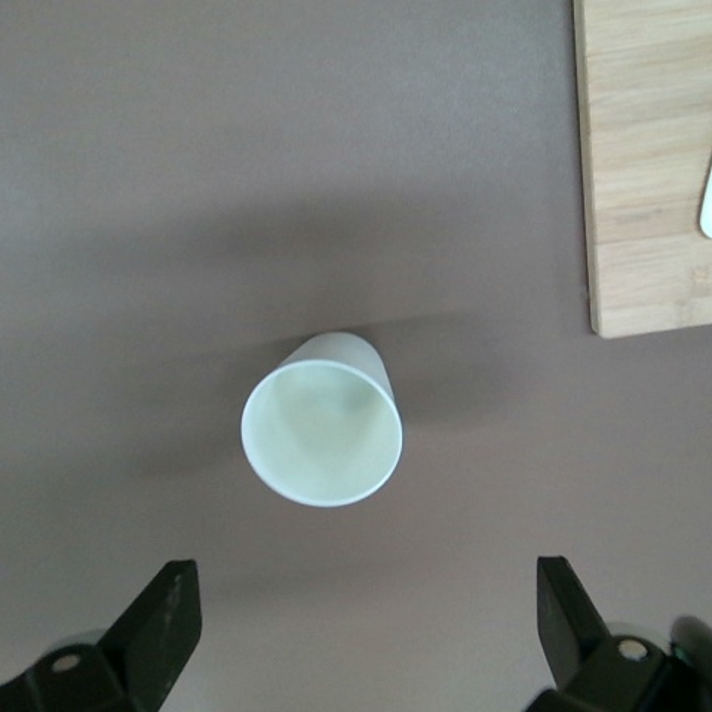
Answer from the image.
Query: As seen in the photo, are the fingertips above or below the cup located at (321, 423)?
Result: Below
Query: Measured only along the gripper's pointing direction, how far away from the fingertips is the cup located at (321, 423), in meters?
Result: ~0.169 meters
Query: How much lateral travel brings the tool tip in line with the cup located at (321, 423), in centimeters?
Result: Left: 3.6 centimeters
